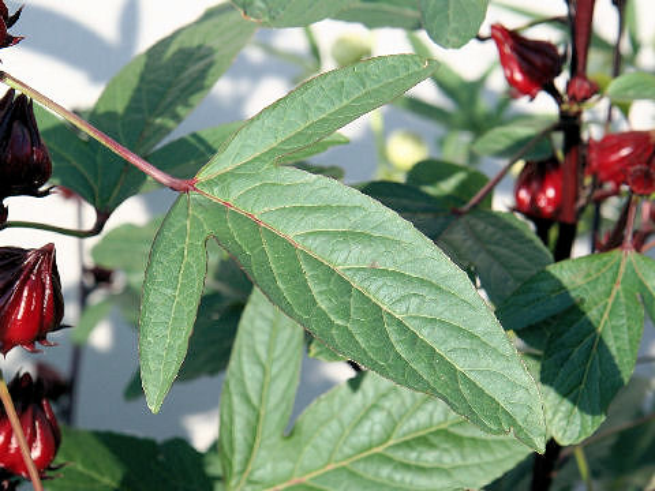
Checking: how far is the plant stem near (505, 169) from my camera right now?
A: 26 centimetres B: 52 centimetres C: 212 centimetres D: 105 centimetres
B
Report the depth value at the surface at (204, 149).
A: 51 centimetres B: 28 centimetres C: 93 centimetres D: 15 centimetres
A
Kindly provide the distance between the plant stem near (505, 169) and the red fruit near (526, 60).
A: 3 centimetres B: 5 centimetres C: 2 centimetres
B
Pick the farther one: the palmate leaf near (335, 262) or the dark green leaf near (157, 98).
A: the palmate leaf B: the dark green leaf
B
What's the camera depth reading for the red fruit near (526, 60)?
A: 69 centimetres B: 49 centimetres C: 35 centimetres
B
I need to know if the surface at (182, 213) is closer than 19 centimetres to the camera.
A: Yes B: No
B
